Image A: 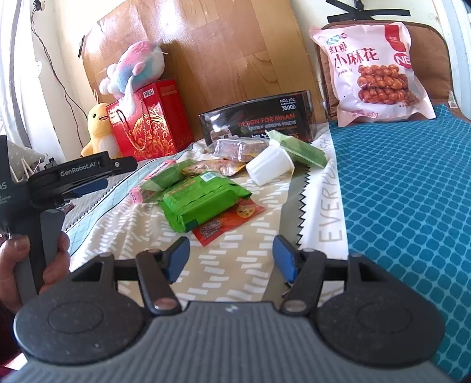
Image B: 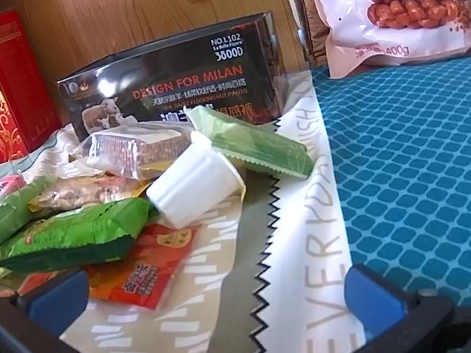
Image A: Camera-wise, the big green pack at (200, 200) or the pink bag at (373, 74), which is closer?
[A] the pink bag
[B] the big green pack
B
